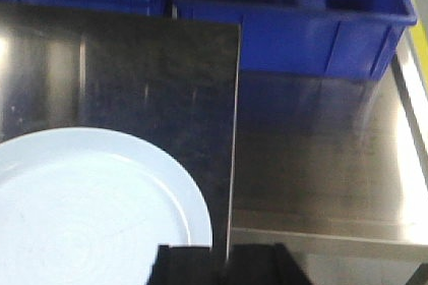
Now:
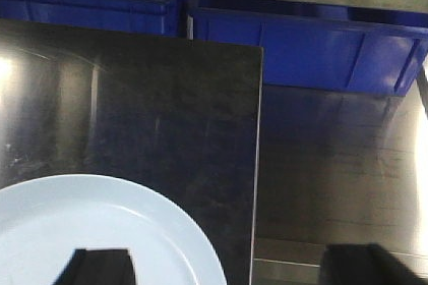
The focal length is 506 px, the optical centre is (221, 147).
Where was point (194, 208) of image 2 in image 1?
[179, 157]
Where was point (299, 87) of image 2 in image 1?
[280, 73]
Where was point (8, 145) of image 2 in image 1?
[11, 107]
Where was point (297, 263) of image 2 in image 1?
[279, 233]
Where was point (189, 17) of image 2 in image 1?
[174, 8]
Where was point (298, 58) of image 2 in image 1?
[278, 45]
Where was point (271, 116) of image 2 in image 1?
[254, 101]
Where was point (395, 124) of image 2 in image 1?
[372, 106]
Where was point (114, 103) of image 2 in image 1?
[106, 72]
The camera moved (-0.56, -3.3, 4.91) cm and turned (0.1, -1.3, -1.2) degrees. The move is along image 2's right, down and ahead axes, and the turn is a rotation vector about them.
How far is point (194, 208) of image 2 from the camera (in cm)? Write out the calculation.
In image 1: (179, 157)
Lens distortion: small
With the camera's turn undone = (179, 157) rotated by (-0.1, 1.3, 1.2) degrees = (190, 157)
Parallax in y = 157 − 208 = -51 px
Pixels from centre = 157 − 147 = 10 px
Depth = (focal length × move down − pixels from centre × move ahead) / parallax = (506 × (-3.3) − 10 × 4.91) / (-51) = (-1669.8 − 49.1) / (-51) = -1718.9 / (-51) = 33.7 cm
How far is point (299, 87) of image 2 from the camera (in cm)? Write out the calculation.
In image 1: (280, 73)
Lens distortion: small
With the camera's turn undone = (280, 73) rotated by (-0.1, 1.3, 1.2) degrees = (293, 75)
Parallax in y = 75 − 87 = -12 px
Pixels from centre = 75 − 147 = -72 px
Depth = (focal length × move down − pixels from centre × move ahead) / parallax = (506 × (-3.3) − (-72) × 4.91) / (-12) = (-1669.8 − (-353.52)) / (-12) = -1316.28 / (-12) = 109.7 cm
